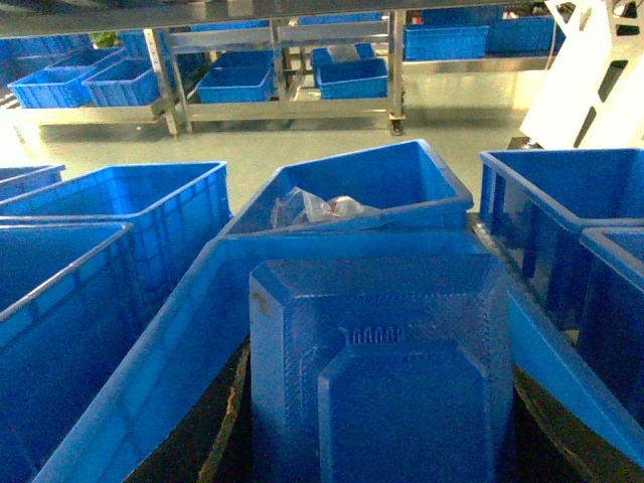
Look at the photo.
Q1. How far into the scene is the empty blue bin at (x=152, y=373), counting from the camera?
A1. 31.6cm

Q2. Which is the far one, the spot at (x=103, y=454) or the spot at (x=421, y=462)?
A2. the spot at (x=103, y=454)

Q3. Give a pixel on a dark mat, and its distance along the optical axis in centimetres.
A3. dark mat not found

